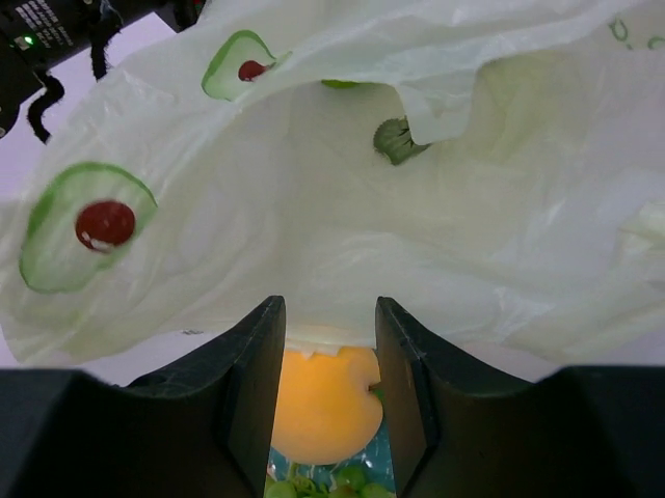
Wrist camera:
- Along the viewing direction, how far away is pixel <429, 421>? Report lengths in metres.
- 0.064 metres, roughly.
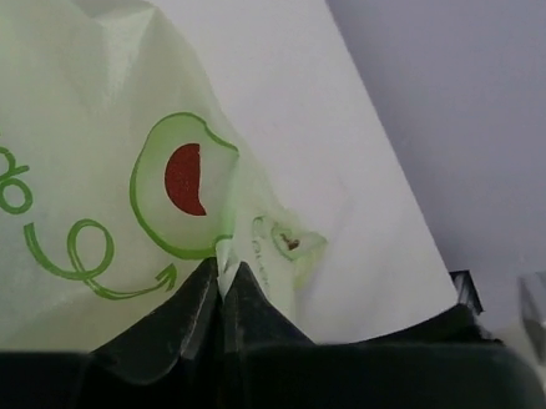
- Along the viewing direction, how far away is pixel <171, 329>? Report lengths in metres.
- 0.088 metres, roughly.
